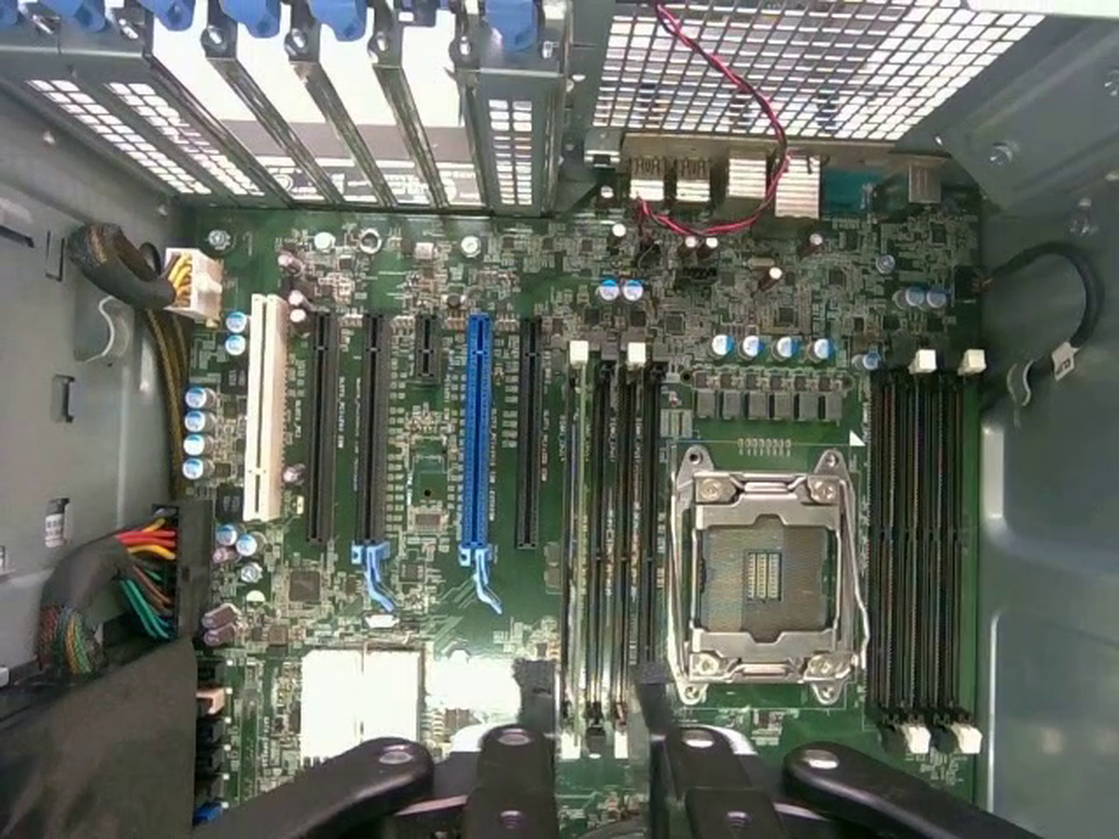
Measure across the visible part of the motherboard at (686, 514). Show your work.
True span ≈ 30.8 cm
Opposite edges: (218, 527), (977, 507)
Span in pixels = √((977 - 218)² + (527 - 507)²) = 759 px
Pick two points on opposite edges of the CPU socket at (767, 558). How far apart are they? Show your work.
True span ≈ 8.4 cm
Opposite edges: (766, 681), (769, 472)
Span in pixels = √((769 - 766)² + (681 - 472)²) = 209 px
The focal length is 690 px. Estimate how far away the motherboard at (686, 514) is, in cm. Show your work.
Depth = focal length × true span / span in pixels = 690 × 30.8 / 759 = 28.0 cm
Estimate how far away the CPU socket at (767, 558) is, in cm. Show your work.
Depth = focal length × true span / span in pixels = 690 × 8.4 / 209 = 27.7 cm
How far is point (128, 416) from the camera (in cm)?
24.7
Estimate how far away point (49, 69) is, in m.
0.175
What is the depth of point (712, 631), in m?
0.274
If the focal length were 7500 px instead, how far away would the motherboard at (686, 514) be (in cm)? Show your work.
Depth = focal length × true span / span in pixels = 7500 × 30.8 / 759 = 304.3 cm
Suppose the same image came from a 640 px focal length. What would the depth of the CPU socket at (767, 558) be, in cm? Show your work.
Depth = focal length × true span / span in pixels = 640 × 8.4 / 209 = 25.7 cm
